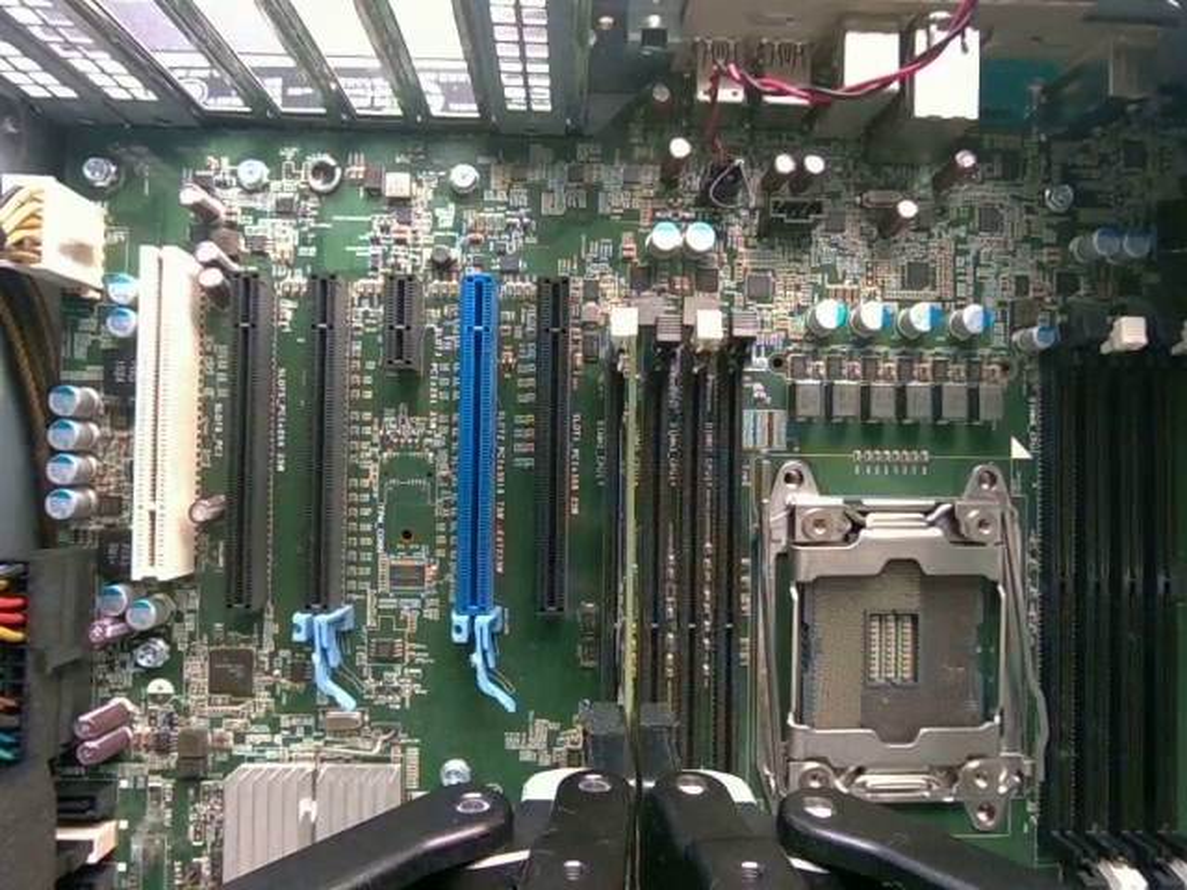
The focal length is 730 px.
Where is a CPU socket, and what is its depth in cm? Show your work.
Location: (900, 640)
Opposite edges: (757, 641), (1017, 648)
Span in the image = sqrt((1017 - 757)**2 + (648 - 641)**2) = 260 px
True span ~ 7.4 cm
Distance from the camera = focal length * true span / span in the image = 730 * 7.4 / 260 = 20.8 cm
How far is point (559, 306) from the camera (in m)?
0.198
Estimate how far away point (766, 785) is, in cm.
20.1
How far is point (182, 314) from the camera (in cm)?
19.3
